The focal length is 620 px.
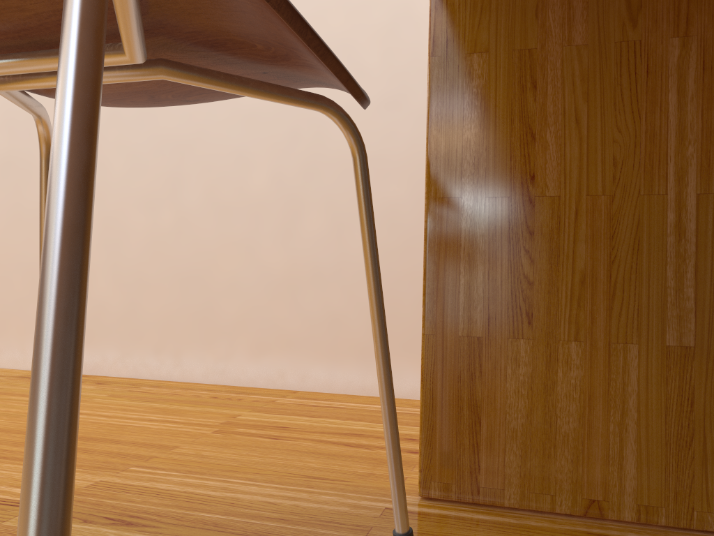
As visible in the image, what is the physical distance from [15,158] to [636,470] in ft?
5.00

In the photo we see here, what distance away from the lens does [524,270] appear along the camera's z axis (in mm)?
620

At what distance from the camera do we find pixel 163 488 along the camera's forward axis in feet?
2.14

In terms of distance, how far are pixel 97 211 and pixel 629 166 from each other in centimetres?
122

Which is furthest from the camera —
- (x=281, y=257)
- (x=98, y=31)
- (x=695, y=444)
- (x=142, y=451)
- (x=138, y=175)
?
(x=138, y=175)

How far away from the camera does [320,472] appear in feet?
2.37

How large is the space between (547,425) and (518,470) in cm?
5

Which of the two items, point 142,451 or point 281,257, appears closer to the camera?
point 142,451

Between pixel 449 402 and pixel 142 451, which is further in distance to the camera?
pixel 142 451

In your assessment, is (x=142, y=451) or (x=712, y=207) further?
(x=142, y=451)

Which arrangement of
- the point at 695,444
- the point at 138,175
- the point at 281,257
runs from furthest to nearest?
the point at 138,175 → the point at 281,257 → the point at 695,444

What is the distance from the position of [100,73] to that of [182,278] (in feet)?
4.10

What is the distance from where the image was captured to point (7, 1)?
31 cm

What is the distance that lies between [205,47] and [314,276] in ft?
3.08

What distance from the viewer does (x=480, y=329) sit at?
0.63 metres

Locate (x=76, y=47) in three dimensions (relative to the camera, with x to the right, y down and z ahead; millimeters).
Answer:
(-79, -62, 174)

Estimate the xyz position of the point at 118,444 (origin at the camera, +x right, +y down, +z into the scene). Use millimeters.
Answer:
(-318, 235, 827)

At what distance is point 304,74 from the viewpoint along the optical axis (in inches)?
16.3

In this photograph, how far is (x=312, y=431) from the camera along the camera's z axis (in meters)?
0.93

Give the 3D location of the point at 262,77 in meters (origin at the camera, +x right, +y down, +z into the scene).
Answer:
(-0.07, -0.13, 0.43)

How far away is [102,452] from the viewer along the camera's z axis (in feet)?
2.57

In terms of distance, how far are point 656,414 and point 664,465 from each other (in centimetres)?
5

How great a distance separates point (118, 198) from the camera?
4.72 feet
